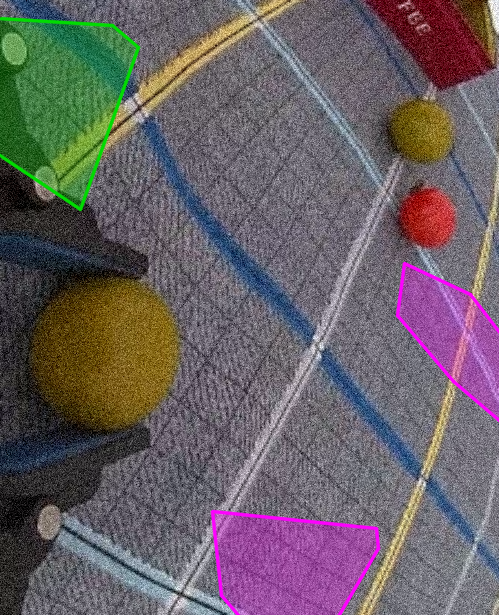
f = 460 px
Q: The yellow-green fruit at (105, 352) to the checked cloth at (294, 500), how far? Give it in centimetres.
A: 10.5
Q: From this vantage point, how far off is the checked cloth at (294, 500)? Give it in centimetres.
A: 16.3
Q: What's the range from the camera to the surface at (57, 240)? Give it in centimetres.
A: 8.0
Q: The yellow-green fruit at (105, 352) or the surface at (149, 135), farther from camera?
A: surface at (149, 135)
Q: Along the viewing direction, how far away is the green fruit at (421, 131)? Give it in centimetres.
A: 22.2
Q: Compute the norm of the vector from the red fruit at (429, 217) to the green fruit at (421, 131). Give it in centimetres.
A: 5.0
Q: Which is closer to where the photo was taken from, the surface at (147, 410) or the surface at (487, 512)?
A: surface at (147, 410)
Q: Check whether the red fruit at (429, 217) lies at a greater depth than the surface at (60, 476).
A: yes
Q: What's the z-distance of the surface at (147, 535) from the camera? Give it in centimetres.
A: 12.3
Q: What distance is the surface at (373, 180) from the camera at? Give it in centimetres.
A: 22.2
